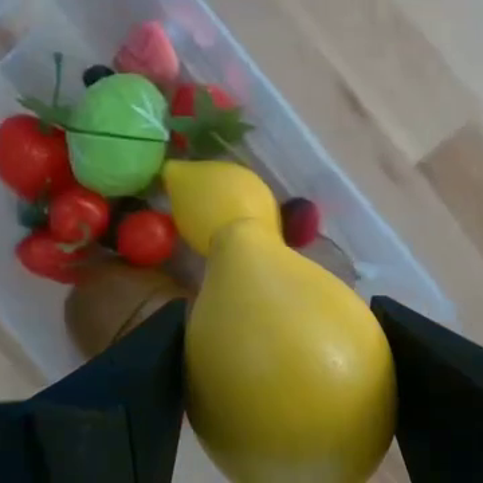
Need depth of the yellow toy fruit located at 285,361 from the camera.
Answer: Around 7.6cm.
